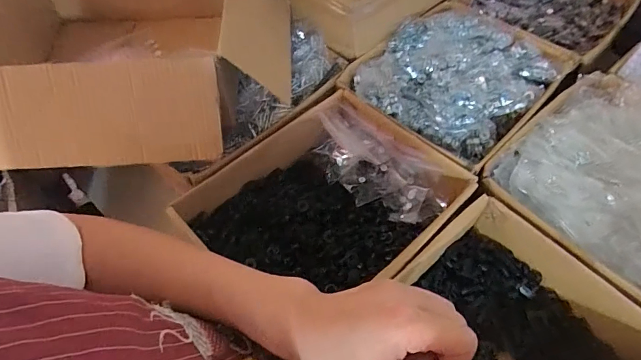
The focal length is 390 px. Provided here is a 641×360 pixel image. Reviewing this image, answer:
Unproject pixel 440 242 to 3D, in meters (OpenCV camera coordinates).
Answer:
(0.139, 0.073, 0.452)

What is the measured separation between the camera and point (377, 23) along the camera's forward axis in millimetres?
633

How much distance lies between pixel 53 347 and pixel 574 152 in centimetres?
59.6

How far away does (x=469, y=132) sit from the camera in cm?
57.1

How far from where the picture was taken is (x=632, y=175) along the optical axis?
0.501 metres

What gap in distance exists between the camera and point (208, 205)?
0.531 meters

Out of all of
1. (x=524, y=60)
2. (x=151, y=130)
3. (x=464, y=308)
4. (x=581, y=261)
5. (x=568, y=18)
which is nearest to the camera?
(x=581, y=261)

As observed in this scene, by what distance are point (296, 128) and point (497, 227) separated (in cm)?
30.0

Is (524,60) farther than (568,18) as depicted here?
No

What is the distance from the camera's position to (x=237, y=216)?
1.777ft

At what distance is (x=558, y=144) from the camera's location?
53.9cm

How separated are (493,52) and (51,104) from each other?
651 millimetres

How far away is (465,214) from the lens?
0.470 metres

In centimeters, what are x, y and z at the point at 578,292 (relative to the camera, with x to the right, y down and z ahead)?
(30.0, 13.1, 45.4)

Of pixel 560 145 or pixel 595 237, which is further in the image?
pixel 560 145

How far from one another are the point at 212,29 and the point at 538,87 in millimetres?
557

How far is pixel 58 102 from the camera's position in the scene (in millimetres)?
502

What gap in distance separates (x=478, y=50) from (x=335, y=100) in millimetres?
259

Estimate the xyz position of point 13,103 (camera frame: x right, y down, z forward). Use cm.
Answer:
(-38.7, -9.7, 49.1)

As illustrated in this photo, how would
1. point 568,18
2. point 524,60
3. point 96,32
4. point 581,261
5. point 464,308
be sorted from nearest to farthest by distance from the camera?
point 581,261
point 464,308
point 524,60
point 96,32
point 568,18

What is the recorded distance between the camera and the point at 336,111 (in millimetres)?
600

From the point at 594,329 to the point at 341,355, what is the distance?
1.215 feet

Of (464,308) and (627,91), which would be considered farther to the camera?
(627,91)
